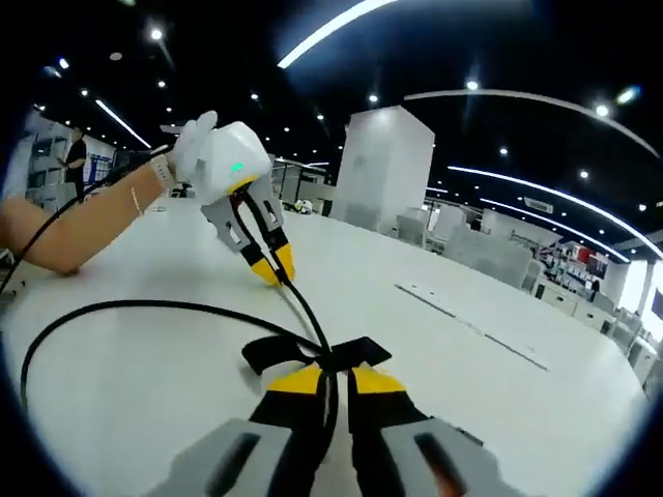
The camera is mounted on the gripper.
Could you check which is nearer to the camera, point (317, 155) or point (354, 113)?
point (354, 113)
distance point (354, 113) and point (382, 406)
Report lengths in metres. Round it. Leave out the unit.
4.2
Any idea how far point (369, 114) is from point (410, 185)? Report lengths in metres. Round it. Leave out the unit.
1.3
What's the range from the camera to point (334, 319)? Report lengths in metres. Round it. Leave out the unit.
0.2
